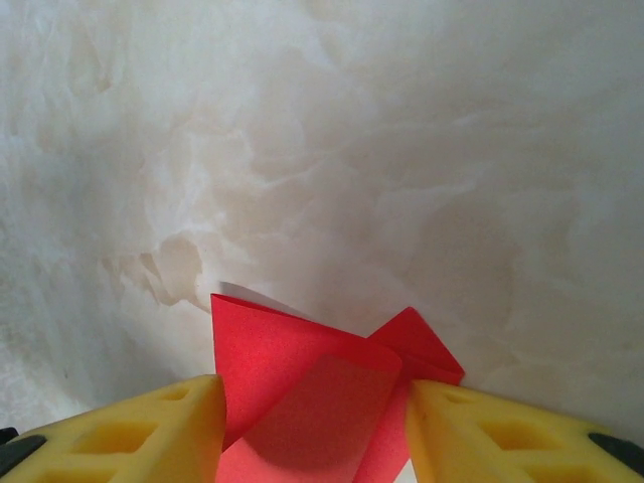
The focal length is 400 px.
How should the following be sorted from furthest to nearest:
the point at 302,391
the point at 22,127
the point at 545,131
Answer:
the point at 22,127 → the point at 302,391 → the point at 545,131

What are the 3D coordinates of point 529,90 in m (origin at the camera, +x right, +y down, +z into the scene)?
(0.035, -0.027, 0.067)

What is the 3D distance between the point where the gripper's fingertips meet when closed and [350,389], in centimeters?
0.9

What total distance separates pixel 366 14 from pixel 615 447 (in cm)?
9.0

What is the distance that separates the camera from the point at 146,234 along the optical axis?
152mm

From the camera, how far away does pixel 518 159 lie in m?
0.070

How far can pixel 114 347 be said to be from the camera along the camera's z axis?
0.623ft

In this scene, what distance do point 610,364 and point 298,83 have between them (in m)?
0.086

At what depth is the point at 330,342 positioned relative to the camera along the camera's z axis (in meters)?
0.101

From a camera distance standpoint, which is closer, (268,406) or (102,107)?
(268,406)

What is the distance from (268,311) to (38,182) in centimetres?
17.4

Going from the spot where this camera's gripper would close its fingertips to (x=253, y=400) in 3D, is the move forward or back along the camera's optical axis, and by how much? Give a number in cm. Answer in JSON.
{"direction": "forward", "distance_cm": 2.8}

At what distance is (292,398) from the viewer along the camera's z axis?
0.110 m

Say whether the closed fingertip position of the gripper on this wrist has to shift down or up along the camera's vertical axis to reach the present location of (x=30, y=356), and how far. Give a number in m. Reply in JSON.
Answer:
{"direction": "down", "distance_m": 0.044}

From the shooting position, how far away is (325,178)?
0.315ft

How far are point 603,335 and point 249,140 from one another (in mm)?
92

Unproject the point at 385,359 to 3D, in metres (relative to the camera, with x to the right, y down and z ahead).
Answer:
(0.015, 0.027, 0.092)

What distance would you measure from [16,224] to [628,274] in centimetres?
30.3

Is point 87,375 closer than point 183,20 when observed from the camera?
No

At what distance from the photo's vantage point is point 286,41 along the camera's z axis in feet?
0.313

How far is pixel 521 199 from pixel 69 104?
0.606 feet

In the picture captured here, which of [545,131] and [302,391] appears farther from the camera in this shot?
[302,391]

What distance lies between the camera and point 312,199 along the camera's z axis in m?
0.100

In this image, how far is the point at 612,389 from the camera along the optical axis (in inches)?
2.66

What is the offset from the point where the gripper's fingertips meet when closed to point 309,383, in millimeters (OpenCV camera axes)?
(-4, 2, 13)

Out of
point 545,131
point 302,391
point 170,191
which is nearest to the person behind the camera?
point 545,131

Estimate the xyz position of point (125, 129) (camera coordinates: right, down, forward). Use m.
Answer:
(-0.074, -0.044, 0.147)
